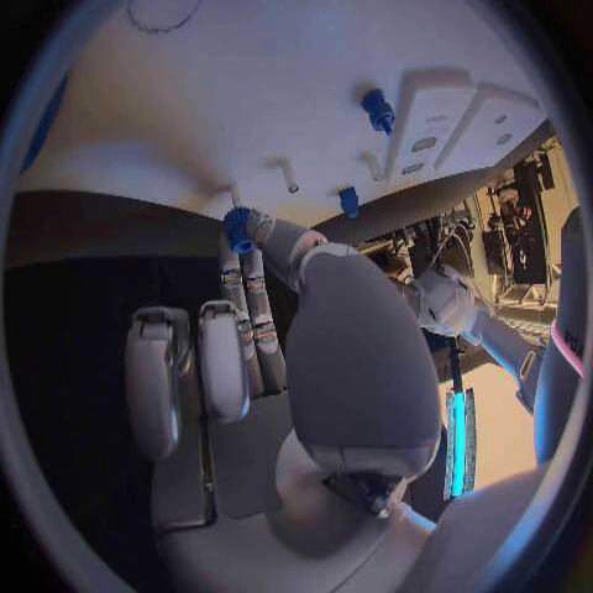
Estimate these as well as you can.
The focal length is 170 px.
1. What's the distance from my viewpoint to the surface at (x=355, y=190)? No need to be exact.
roughly 17 centimetres
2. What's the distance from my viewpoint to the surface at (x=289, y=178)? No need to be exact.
roughly 11 centimetres
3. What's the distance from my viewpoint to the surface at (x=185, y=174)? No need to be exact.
roughly 8 centimetres
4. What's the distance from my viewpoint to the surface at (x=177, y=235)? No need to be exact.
roughly 14 centimetres
